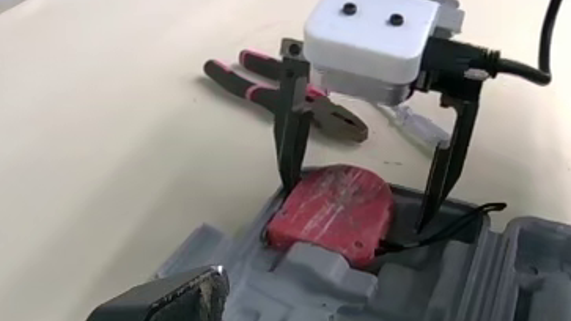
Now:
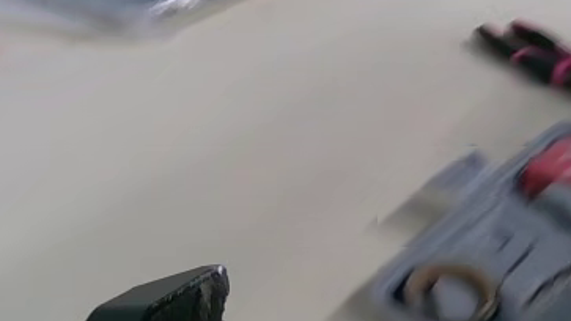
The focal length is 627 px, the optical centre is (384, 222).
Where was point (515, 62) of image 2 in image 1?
[248, 99]
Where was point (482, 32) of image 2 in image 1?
[208, 69]
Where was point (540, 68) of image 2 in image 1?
[274, 104]
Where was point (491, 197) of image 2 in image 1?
[233, 272]
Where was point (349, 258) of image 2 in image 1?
out of view
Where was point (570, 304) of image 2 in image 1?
out of view
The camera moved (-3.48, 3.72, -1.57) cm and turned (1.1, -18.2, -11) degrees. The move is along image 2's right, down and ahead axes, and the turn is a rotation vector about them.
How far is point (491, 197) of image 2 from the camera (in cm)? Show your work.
Same point in image 1: (233, 272)
Lens distortion: small
With the camera's turn undone = (233, 272) rotated by (-1.1, 18.2, 11) degrees = (426, 273)
Parallax in y = 273 - 197 = 76 px
Pixels from centre = 273 - 222 = 51 px
Depth = (focal length · move down - pixels from centre · move ahead) / parallax = (627 · 3.72 - 51 · (-1.57)) / 76 = (2332.44 - (-80.07)) / 76 = 2412.51 / 76 = 31.7 cm
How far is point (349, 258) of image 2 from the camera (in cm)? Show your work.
Same point in image 1: out of view, so can't triangulate
Depth by eye ≈ 29.4 cm
